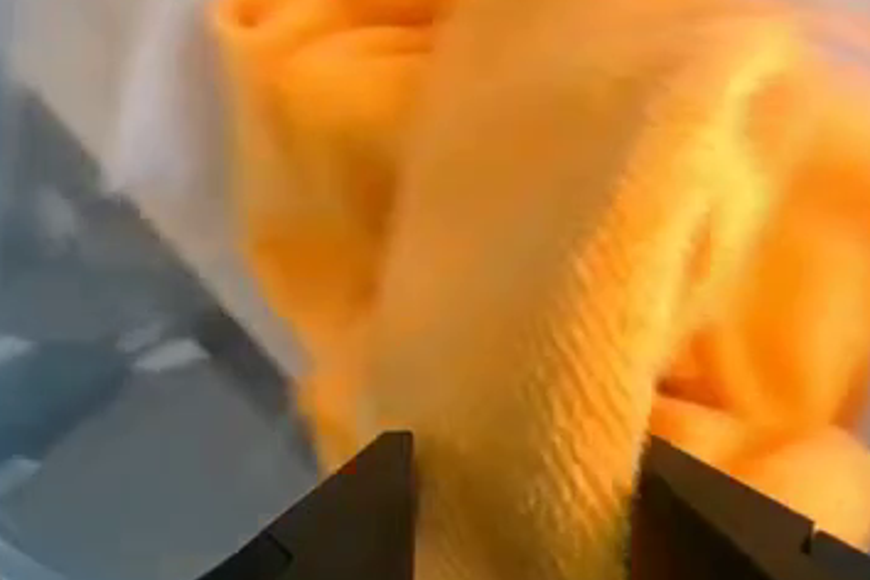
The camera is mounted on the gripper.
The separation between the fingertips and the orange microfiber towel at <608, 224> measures 0.034 metres.
